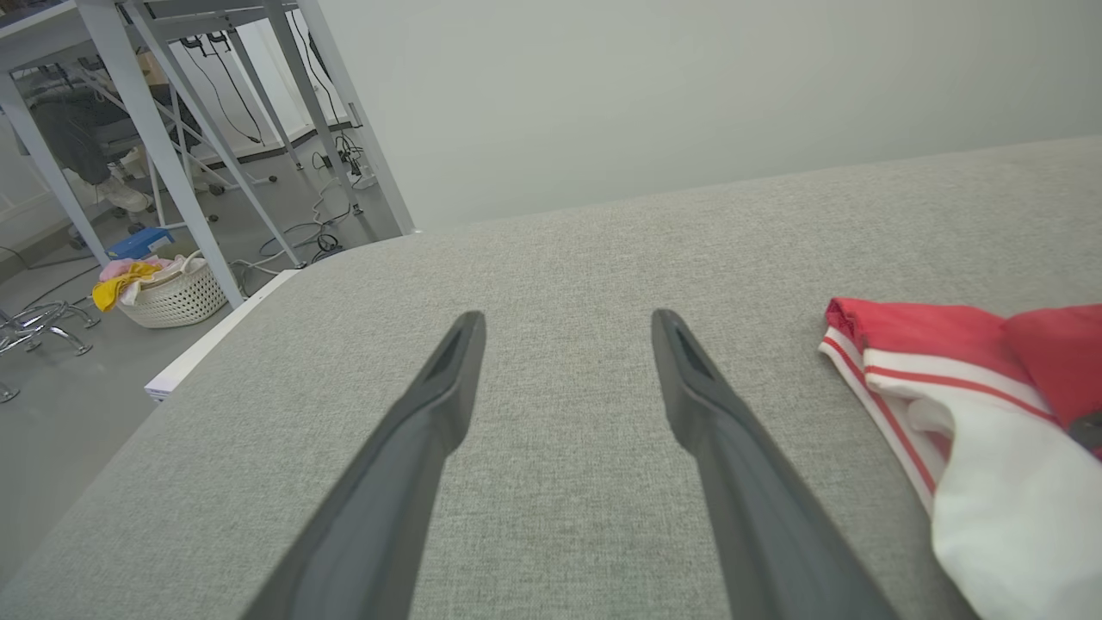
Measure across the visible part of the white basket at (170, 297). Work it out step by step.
True span ≈ 12.8 cm
Endpoints: (160, 282), (188, 324)
Apparent span = sqrt((188 - 160)^2 + (324 - 282)^2) = 50 px
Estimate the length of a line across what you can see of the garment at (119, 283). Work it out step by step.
True span ≈ 16.4 cm
Endpoints: (94, 303), (146, 263)
Apparent span = sqrt((146 - 94)^2 + (303 - 263)^2) = 66 px
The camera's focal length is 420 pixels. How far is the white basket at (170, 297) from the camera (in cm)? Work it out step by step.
Depth = focal length * true span / apparent span = 420 * 12.8 / 50 = 107.5 cm
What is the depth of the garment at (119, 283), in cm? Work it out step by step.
Depth = focal length * true span / apparent span = 420 * 16.4 / 66 = 104.4 cm
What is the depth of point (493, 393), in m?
0.226
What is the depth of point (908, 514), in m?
0.142
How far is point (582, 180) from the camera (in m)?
0.643
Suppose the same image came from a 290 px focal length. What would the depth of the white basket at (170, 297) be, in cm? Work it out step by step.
Depth = focal length * true span / apparent span = 290 * 12.8 / 50 = 74.2 cm
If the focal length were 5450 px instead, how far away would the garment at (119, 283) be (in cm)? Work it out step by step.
Depth = focal length * true span / apparent span = 5450 * 16.4 / 66 = 1354.2 cm
